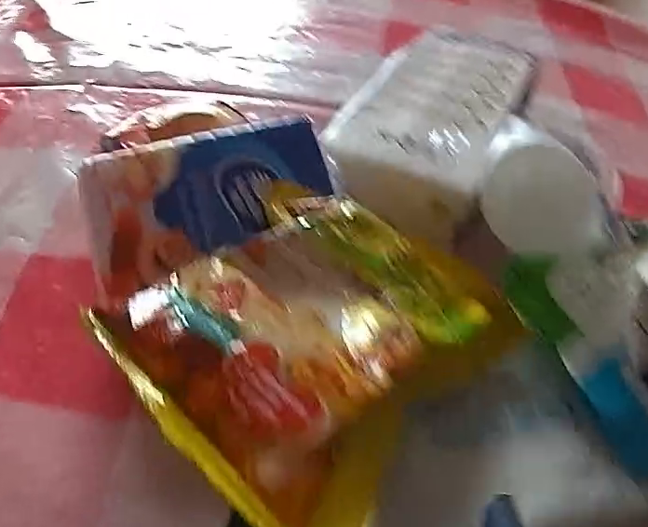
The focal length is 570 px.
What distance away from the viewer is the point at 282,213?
0.164 metres

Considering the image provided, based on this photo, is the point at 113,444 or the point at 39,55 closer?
the point at 113,444

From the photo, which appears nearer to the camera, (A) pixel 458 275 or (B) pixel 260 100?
(A) pixel 458 275

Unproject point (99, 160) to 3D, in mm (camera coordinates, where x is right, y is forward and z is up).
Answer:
(-65, 156, 32)

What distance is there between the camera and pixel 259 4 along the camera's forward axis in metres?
0.330

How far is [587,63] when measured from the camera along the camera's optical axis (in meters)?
0.342

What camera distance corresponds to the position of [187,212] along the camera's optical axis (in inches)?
6.22

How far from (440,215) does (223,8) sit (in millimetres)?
223

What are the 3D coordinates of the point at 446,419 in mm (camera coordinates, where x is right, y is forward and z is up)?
(31, 139, -39)

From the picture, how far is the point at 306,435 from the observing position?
0.099 meters

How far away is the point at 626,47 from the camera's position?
0.381 meters

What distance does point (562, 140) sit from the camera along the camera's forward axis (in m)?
0.187

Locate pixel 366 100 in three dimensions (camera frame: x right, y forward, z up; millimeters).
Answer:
(15, 208, 62)

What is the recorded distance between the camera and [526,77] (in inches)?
9.09

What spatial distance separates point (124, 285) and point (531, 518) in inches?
4.73

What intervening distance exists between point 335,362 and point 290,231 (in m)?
0.041

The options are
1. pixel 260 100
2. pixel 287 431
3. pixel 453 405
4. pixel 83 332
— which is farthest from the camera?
pixel 260 100

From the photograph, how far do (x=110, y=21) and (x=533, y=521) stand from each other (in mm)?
333

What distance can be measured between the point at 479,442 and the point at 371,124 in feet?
0.375

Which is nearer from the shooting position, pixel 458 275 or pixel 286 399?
pixel 286 399

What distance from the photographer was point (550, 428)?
138 mm

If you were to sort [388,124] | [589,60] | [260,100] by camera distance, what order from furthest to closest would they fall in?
[589,60]
[260,100]
[388,124]

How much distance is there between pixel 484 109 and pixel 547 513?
14.9 cm
